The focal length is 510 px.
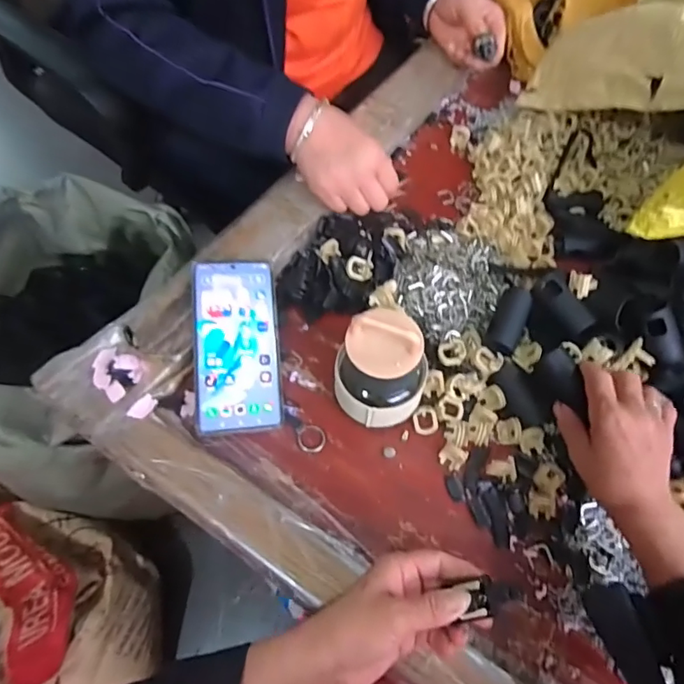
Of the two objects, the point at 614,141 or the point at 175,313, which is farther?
the point at 614,141

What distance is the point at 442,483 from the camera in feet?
1.476

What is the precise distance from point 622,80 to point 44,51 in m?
0.690

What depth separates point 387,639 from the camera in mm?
318

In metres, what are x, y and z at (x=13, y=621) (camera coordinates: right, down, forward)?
(-0.416, 0.356, 0.687)

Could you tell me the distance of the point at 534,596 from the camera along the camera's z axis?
40.5 cm

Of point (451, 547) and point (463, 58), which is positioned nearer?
point (451, 547)

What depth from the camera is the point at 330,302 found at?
52.5 centimetres

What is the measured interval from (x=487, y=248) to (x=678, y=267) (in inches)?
7.25

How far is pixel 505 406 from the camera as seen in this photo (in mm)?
461

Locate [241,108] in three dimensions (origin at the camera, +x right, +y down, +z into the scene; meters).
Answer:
(-0.097, -0.230, 0.502)

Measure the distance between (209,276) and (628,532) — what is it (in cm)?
40.5

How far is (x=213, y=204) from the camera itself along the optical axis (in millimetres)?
856

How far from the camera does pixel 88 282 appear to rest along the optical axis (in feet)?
2.909

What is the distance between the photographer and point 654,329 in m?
0.430

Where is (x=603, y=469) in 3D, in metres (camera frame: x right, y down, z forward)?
(0.196, 0.095, 0.372)

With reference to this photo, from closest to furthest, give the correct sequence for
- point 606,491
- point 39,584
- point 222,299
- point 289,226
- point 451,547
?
point 606,491
point 451,547
point 222,299
point 289,226
point 39,584

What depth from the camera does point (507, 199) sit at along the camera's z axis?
0.576 m

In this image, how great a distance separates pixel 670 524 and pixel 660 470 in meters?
0.044

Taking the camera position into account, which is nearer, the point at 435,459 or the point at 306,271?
the point at 435,459

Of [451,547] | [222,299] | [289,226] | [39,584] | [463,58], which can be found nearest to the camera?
[451,547]

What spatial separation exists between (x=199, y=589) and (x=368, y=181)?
35.26 inches

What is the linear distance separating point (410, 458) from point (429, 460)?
17 mm
